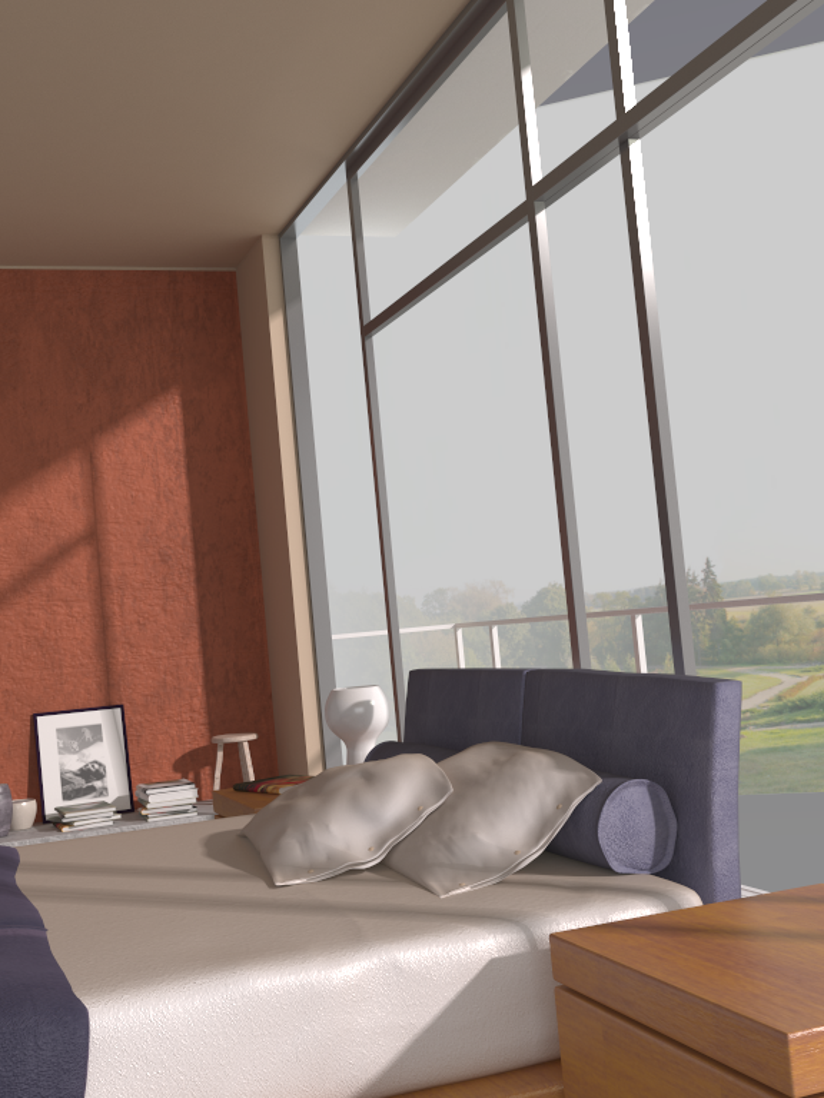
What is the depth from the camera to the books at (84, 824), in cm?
617.8
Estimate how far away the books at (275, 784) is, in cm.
450.2
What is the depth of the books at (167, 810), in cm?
627.3
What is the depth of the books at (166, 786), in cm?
630.3
